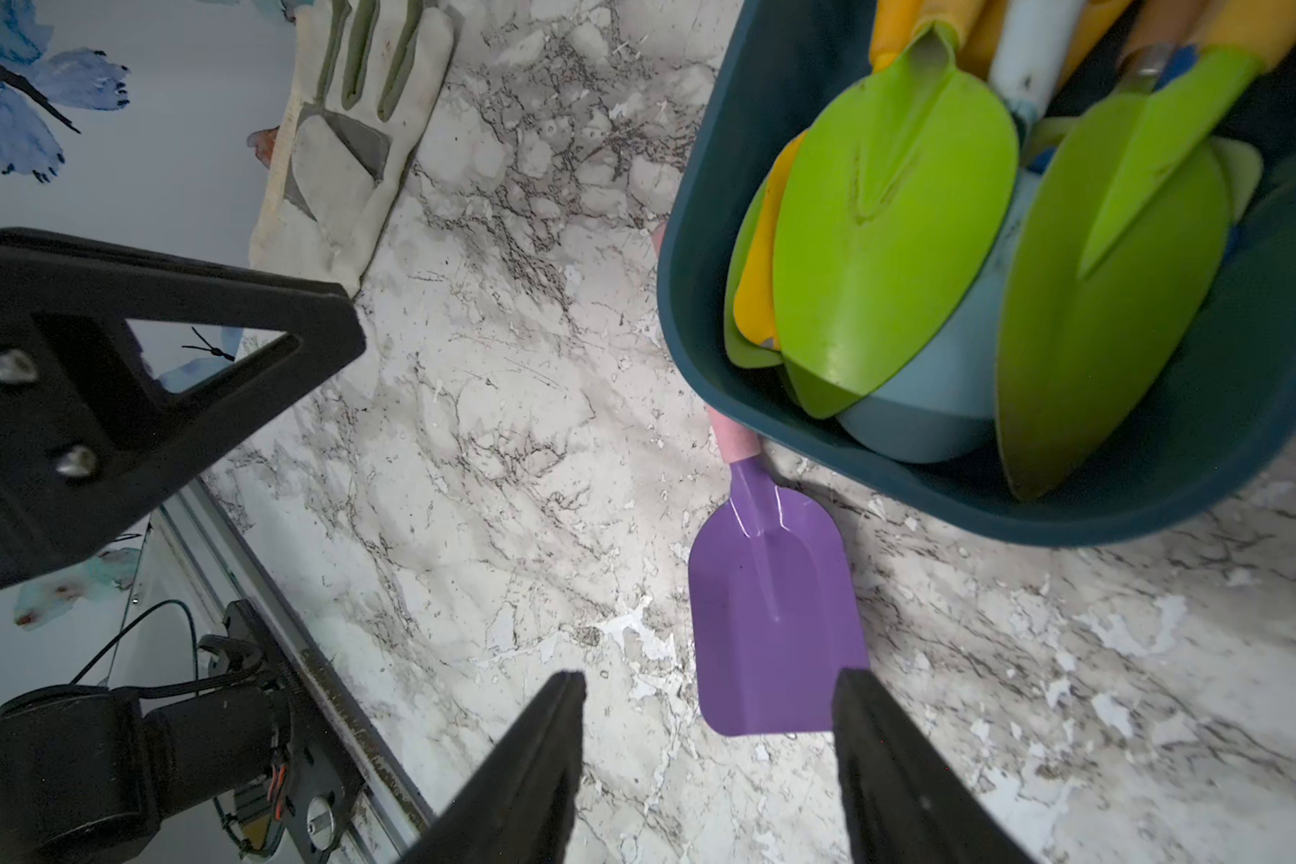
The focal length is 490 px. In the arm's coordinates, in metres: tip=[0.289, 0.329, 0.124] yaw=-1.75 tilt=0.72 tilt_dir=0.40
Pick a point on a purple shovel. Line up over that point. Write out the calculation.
Purple shovel: pixel (777, 624)
Going straight down, the gripper lands at: (816, 598)
Offset right in the picture ~ -0.016 m
Offset up in the picture ~ -0.011 m
Picture right, in the arm's axes = (cos(yaw), sin(yaw)) = (cos(-1.75), sin(-1.75)) = (-0.178, -0.984)
Picture up, in the arm's axes = (-sin(yaw), cos(yaw)) = (0.984, -0.178)
Move = offset right * picture right + offset up * picture up = -0.016 * (-0.178, -0.984) + (-0.011) * (0.984, -0.178) = (-0.008, 0.018) m
New position = tip + move = (0.289, 0.329) + (-0.008, 0.018) = (0.281, 0.347) m
Distance to move = sqrt((-0.008)**2 + 0.018**2) = 0.01970 m
Lined up before moving (within 0.02 m)? 0.01970 < 0.02, so yes
